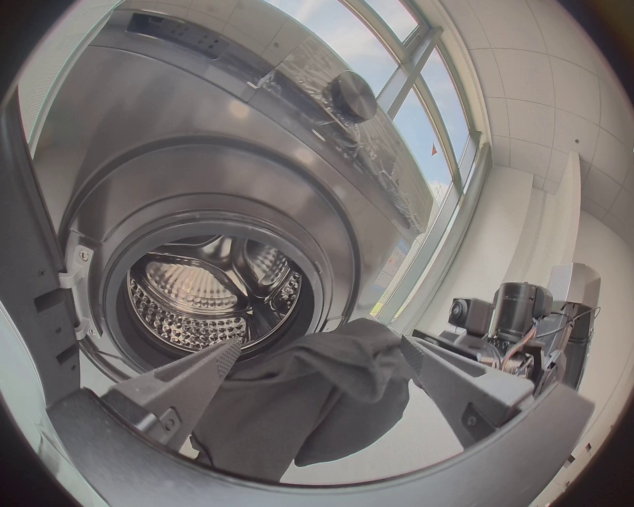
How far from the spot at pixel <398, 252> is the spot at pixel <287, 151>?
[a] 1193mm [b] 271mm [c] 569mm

b

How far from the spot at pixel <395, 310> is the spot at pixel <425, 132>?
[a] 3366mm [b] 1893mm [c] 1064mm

b

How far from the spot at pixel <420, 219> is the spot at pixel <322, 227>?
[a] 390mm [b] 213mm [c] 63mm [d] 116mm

b

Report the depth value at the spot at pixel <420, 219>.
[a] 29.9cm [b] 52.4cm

a

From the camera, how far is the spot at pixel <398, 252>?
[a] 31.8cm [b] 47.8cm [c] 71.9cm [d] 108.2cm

a

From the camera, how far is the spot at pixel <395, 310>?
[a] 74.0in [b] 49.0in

a

